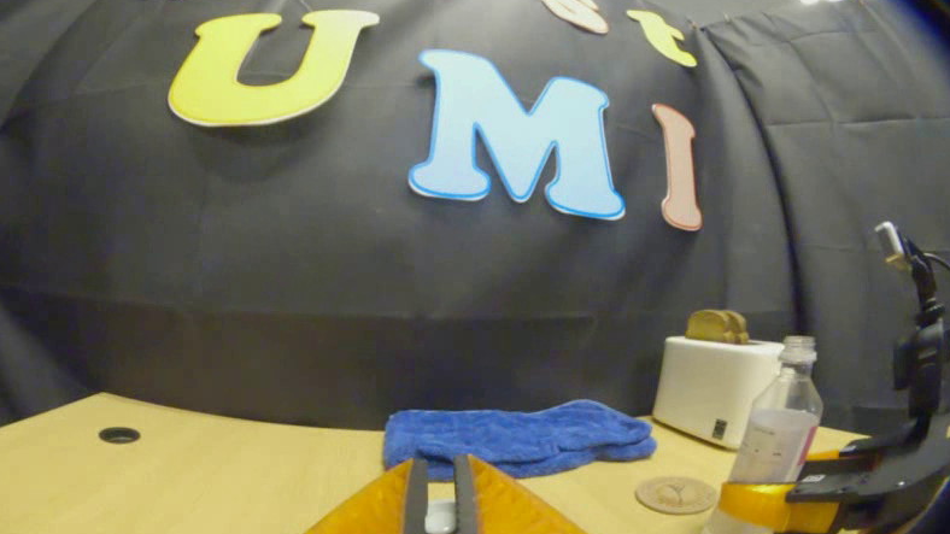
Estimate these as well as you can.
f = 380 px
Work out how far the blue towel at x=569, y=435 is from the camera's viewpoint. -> 44.7 cm
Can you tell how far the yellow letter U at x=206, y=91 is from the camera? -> 45.7 cm
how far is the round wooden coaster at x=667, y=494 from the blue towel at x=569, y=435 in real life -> 16.7 cm
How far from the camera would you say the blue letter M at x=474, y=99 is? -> 55.4 cm
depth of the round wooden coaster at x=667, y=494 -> 29.9 cm
